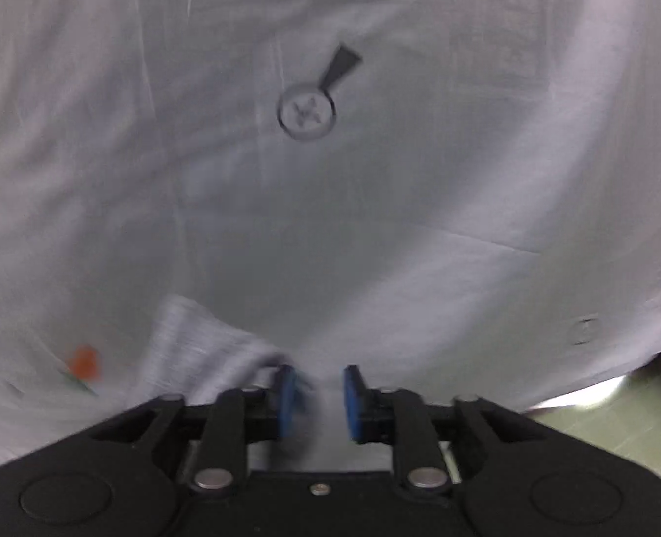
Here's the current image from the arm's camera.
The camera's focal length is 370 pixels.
Of the spot at pixel (205, 301) and the spot at pixel (329, 103), nearest the camera position is the spot at pixel (329, 103).
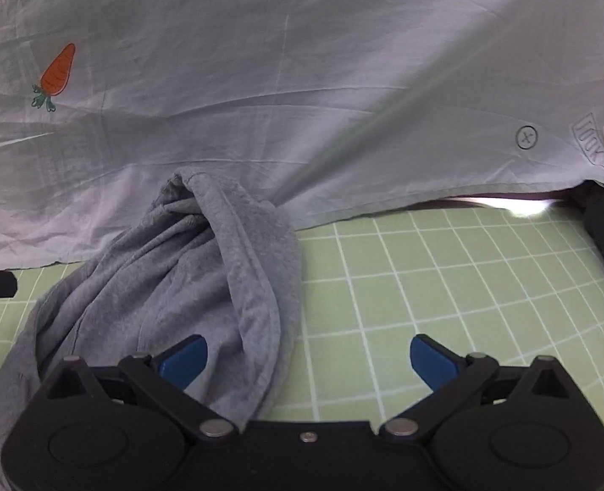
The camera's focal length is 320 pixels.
Of the spot at pixel (110, 164) and the spot at pixel (450, 312), nearest the camera position is the spot at pixel (450, 312).
